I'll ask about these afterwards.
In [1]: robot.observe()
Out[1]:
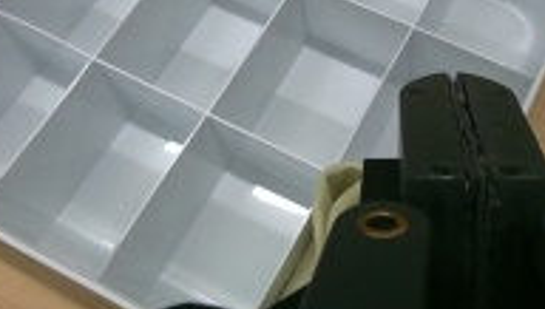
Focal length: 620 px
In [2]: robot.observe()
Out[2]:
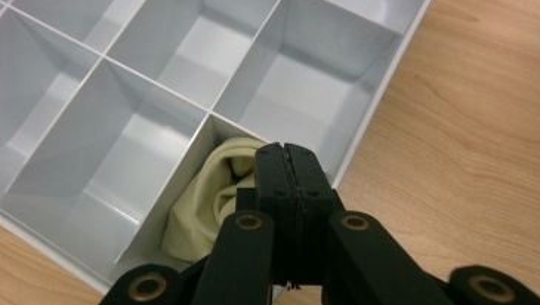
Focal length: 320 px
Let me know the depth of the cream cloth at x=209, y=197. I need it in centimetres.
14.3 centimetres from the camera.

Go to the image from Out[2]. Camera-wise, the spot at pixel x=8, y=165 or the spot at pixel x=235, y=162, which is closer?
The spot at pixel x=235, y=162.

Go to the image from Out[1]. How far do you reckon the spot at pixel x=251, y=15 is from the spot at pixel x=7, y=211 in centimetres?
My estimate is 15.2 centimetres.

